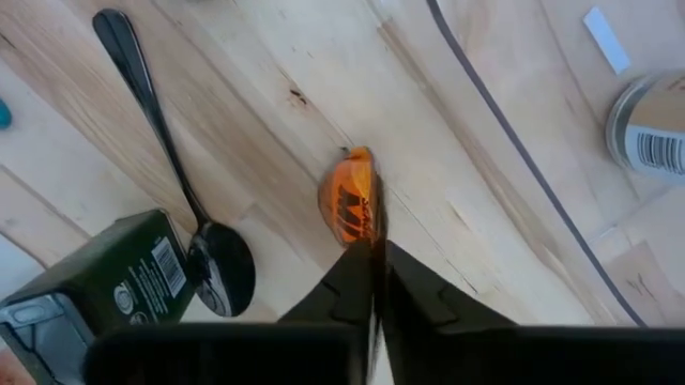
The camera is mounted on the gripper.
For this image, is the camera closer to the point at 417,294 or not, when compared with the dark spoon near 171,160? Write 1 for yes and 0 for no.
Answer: 1
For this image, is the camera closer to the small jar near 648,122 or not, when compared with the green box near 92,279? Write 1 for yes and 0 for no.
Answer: 0
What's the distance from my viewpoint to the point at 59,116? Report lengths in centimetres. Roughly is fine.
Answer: It's 18cm away.
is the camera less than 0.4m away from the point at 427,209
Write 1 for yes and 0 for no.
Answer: 1
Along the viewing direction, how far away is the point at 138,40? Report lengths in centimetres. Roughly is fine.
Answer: Depth: 17cm.
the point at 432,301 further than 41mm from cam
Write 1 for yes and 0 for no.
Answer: 1
